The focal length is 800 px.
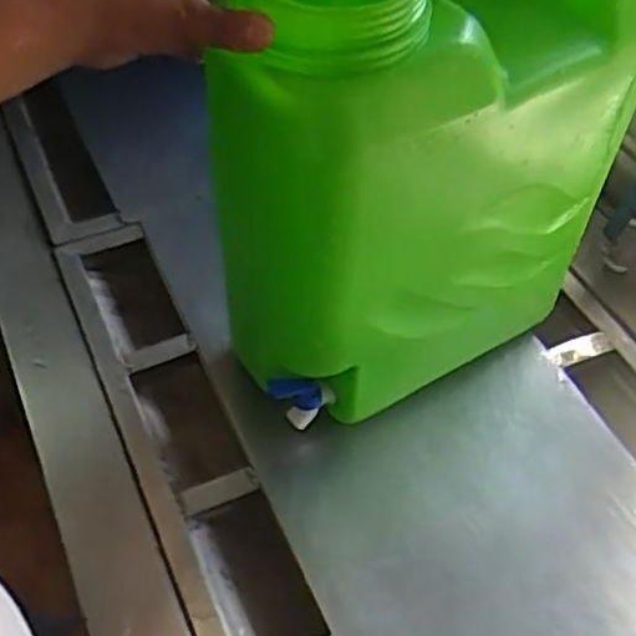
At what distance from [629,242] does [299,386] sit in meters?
0.414

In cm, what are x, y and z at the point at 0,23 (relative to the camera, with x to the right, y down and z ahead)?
(-16.4, -15.2, 41.2)

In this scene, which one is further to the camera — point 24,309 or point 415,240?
point 24,309

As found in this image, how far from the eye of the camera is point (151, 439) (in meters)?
0.756

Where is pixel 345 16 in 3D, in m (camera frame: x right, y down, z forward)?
(0.015, -0.165, 0.446)

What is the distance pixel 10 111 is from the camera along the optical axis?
1.027 meters

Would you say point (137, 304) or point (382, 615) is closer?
point (382, 615)

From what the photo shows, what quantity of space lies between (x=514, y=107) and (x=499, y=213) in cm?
8.9

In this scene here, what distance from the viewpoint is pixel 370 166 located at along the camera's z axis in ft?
1.683

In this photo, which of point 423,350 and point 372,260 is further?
point 423,350

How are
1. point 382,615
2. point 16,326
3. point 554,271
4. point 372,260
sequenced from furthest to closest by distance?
point 16,326
point 554,271
point 382,615
point 372,260

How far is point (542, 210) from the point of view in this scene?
63.2 centimetres

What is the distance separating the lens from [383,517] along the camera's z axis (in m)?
0.712

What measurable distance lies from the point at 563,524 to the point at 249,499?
27.7 centimetres

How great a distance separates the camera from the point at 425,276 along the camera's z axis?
0.614 m

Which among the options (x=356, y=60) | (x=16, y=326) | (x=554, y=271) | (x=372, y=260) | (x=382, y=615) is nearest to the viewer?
(x=356, y=60)

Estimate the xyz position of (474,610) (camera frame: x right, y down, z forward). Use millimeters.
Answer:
(128, 239, 654)

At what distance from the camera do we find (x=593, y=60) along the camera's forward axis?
0.558 metres

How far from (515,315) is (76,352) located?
0.435m

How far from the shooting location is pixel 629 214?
80.7 centimetres

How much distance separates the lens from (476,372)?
822 millimetres

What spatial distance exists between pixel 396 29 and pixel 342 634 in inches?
18.03

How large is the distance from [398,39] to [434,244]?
0.549ft
